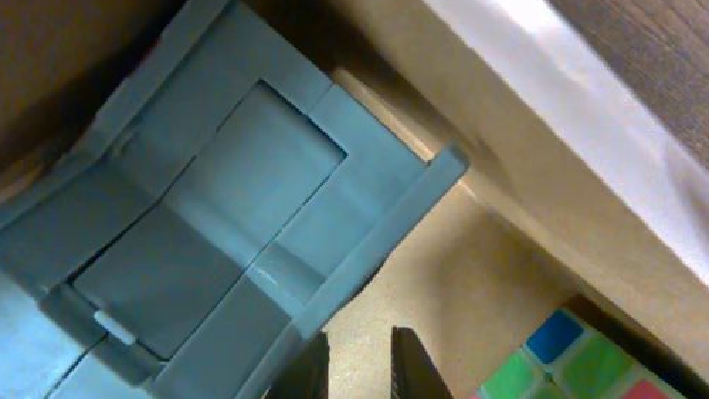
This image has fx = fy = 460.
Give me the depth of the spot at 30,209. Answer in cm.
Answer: 7.4 centimetres
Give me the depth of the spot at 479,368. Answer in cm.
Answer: 15.4 centimetres
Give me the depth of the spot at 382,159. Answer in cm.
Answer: 8.5 centimetres
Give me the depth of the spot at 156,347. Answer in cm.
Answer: 7.6 centimetres
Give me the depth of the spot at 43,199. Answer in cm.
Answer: 7.5 centimetres
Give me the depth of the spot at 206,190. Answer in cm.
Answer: 8.4 centimetres
